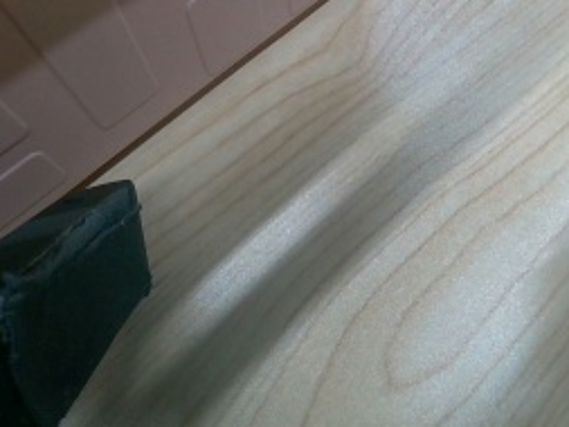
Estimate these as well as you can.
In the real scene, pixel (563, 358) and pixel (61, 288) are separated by 8.4 cm, point to point.
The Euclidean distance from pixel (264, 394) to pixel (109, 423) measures 2.8 cm.
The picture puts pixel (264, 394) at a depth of 9.0 cm.
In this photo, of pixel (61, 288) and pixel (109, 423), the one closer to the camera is pixel (61, 288).
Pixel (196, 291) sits 9.9 cm from the camera.
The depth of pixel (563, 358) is 8.5 cm.
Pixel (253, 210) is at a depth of 10.4 cm.
